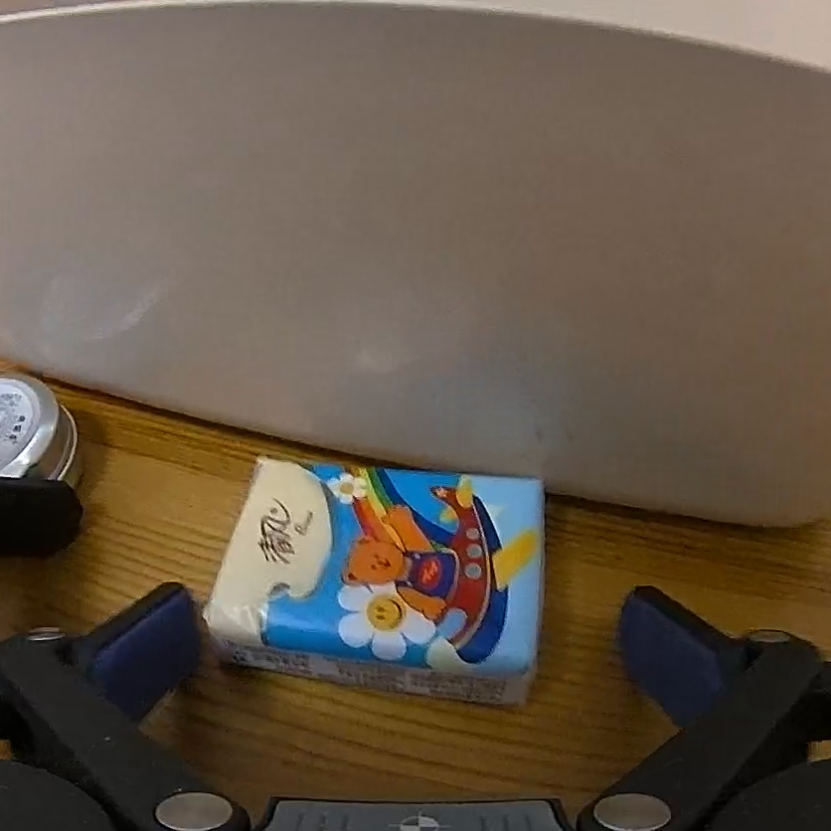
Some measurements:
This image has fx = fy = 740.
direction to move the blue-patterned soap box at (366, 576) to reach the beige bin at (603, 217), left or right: right
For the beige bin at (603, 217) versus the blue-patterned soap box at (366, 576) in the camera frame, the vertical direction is up.
